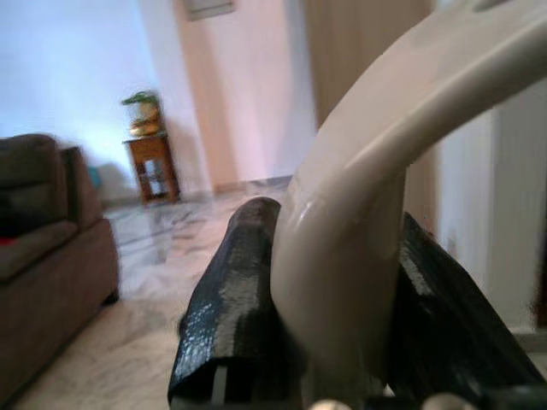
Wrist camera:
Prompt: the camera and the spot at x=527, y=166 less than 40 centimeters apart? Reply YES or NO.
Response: NO

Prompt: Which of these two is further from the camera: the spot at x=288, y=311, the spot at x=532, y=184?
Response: The spot at x=532, y=184

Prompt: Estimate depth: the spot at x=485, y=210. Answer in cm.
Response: 94.2 centimeters

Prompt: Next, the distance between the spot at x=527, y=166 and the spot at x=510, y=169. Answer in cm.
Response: 4.0 centimeters

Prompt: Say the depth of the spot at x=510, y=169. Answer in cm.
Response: 89.8 centimeters

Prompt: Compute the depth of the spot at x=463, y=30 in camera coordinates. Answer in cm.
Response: 6.3 centimeters

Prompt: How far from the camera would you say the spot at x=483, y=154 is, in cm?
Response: 92.2 centimeters

